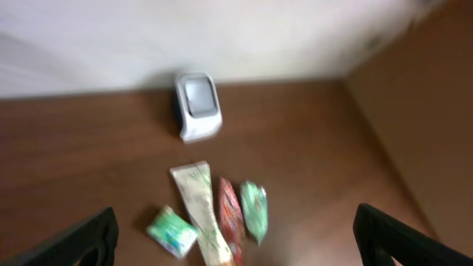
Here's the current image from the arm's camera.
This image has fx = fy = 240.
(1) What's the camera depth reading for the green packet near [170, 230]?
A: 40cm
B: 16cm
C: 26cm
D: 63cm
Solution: A: 40cm
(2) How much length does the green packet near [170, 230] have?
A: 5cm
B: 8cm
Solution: B: 8cm
